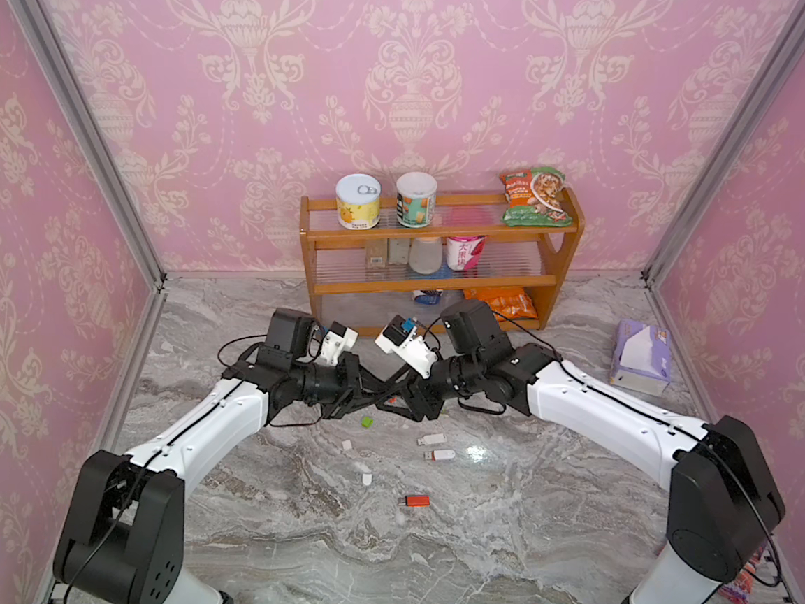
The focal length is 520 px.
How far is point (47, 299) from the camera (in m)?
0.860
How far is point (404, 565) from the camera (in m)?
0.825
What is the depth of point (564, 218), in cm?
88.6
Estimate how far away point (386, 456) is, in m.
0.944
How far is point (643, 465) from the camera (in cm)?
51.2
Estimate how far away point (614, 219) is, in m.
1.144
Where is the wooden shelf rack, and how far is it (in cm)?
(361, 280), 104.7 cm
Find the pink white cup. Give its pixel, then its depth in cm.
(464, 252), 98.0 cm
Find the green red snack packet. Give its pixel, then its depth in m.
(534, 199), 0.886 m
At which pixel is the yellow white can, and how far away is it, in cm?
(358, 196), 87.0 cm
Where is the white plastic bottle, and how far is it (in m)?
(426, 253), 1.004 m
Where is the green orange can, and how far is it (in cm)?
(416, 191), 85.9 cm
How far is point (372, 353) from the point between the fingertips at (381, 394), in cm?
9.5
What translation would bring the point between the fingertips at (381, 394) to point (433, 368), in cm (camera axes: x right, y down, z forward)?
7.5, -4.7, -7.1
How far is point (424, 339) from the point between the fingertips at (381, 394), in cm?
13.3
